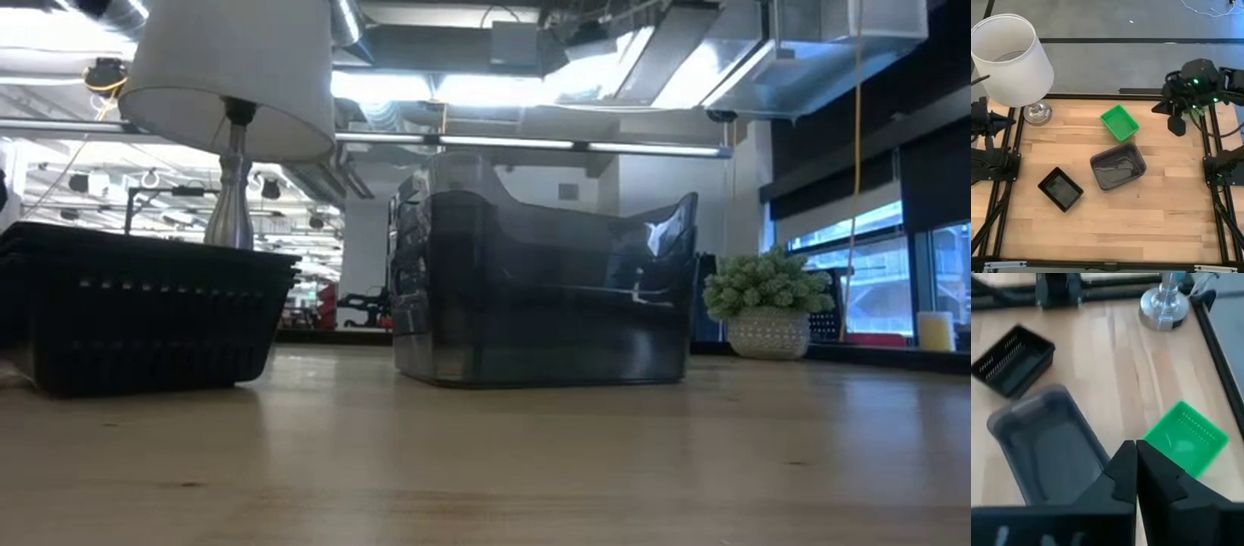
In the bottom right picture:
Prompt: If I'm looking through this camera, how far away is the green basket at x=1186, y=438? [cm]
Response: 49.3 cm.

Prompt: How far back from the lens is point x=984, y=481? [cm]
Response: 47.2 cm.

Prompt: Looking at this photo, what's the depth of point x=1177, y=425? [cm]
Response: 50.3 cm.

